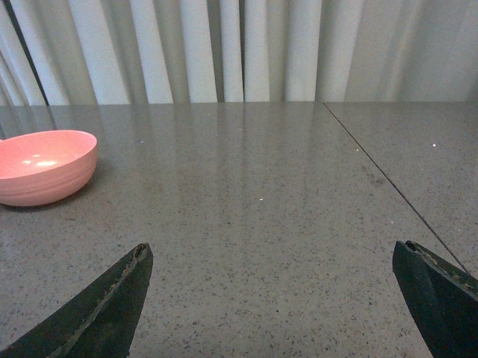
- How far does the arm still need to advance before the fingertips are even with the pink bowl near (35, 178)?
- Roughly 178 millimeters.
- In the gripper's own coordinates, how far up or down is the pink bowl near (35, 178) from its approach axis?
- Down by 73 millimeters.
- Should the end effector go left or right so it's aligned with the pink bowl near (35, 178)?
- Left.
